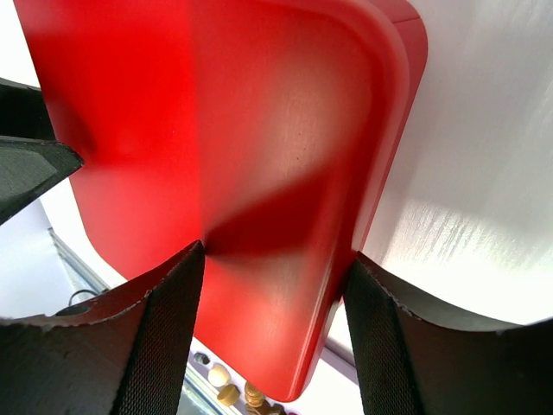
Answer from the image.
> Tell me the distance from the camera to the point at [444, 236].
~6.1 inches
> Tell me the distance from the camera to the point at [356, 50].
~3.1 inches
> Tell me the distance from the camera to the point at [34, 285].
~29.0 inches
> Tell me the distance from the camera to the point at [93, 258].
~23.2 inches
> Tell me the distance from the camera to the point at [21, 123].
~8.8 inches
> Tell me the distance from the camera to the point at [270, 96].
~3.8 inches
